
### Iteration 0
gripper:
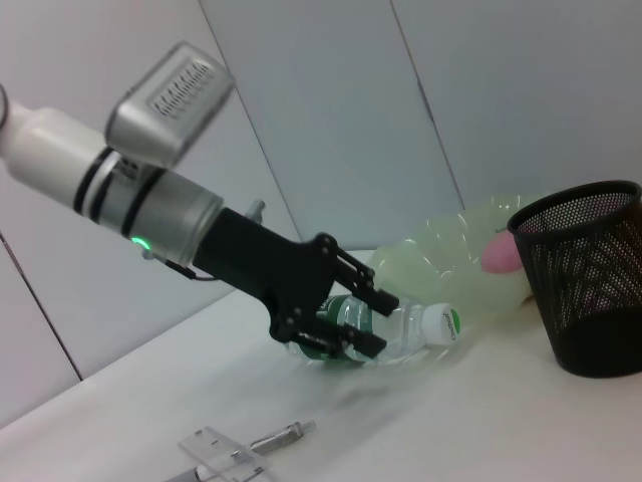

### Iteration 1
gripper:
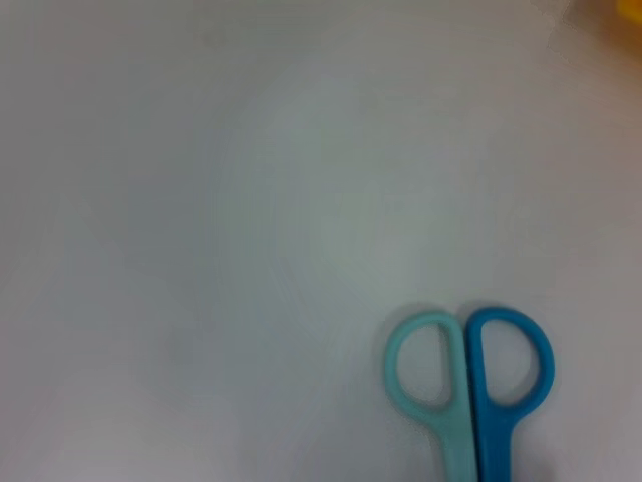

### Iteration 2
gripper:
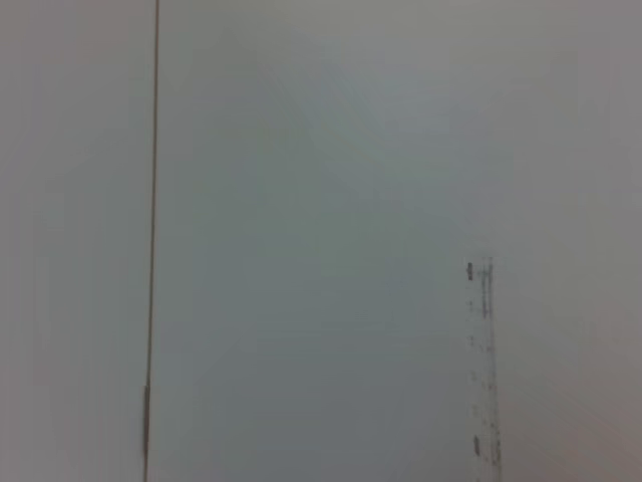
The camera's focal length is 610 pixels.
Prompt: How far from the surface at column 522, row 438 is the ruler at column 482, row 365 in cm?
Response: ~4.2 centimeters

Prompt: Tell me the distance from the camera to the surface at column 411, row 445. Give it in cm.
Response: ~34.8 centimeters

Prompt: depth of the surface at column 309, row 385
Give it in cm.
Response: ~38.1 centimeters

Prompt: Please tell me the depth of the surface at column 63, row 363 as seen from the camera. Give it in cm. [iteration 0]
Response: ~83.0 centimeters

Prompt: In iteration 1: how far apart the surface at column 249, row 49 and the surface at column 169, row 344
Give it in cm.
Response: ~10.9 centimeters

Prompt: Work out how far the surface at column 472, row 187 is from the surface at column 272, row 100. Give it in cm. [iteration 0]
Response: ~36.8 centimeters

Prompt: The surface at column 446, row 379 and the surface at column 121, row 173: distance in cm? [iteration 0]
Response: ~27.8 centimeters

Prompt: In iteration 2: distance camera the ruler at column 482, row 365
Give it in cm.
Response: ~33.5 centimeters

